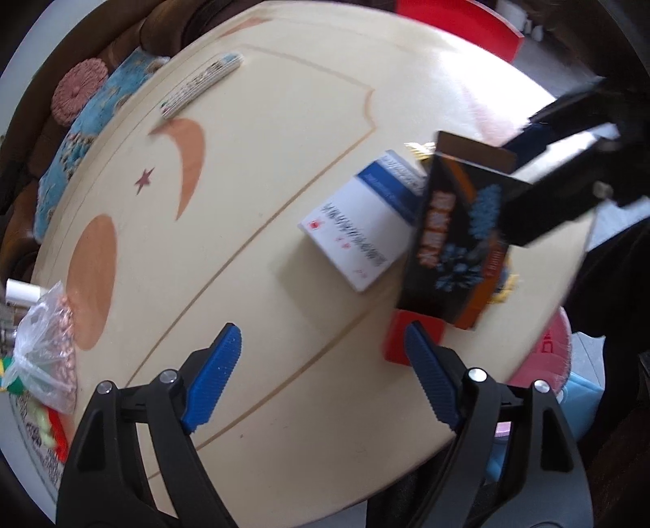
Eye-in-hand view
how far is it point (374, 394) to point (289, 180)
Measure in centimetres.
17.3 centimetres
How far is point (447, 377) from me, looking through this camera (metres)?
0.072 metres
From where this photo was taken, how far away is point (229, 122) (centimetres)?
22.9 centimetres
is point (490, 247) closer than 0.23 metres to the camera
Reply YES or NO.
YES
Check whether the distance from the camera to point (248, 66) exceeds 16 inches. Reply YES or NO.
NO
